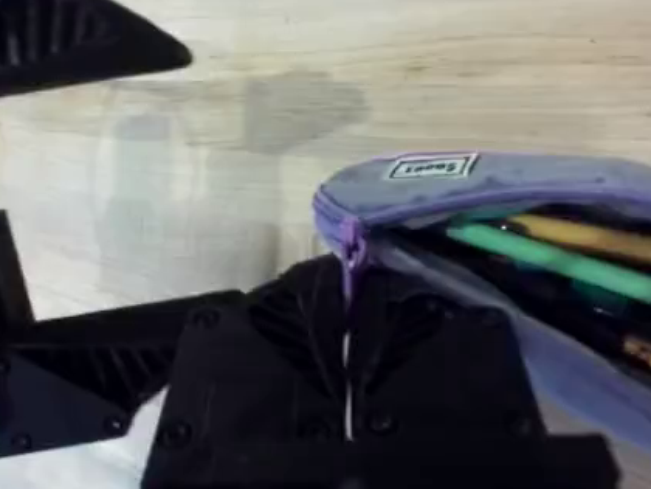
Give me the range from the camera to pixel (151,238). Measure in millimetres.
414 mm.

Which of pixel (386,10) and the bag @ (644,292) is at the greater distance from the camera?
Pixel (386,10).

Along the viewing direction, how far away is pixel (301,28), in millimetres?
357 mm.

